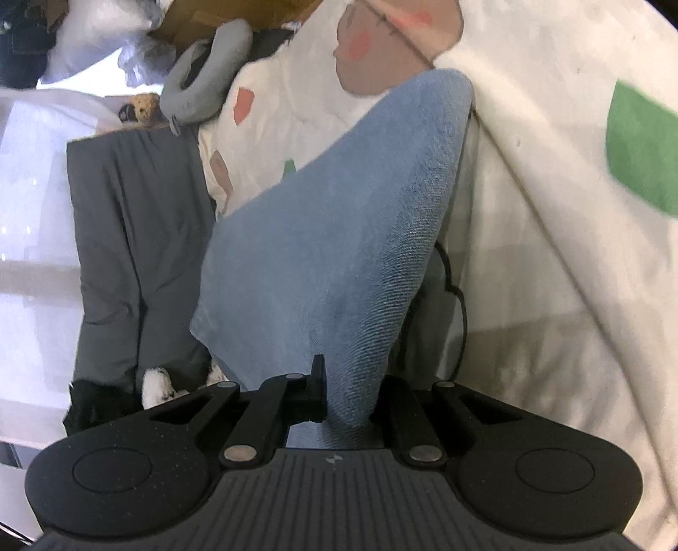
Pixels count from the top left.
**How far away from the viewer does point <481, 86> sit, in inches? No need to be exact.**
roughly 5 in

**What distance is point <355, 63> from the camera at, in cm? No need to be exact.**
roughly 25 cm

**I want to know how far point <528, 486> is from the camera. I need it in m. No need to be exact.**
roughly 0.04 m

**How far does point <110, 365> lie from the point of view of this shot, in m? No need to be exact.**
roughly 0.68 m

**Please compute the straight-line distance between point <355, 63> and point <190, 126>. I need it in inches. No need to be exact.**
roughly 22 in

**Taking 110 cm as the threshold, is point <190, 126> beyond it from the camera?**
no

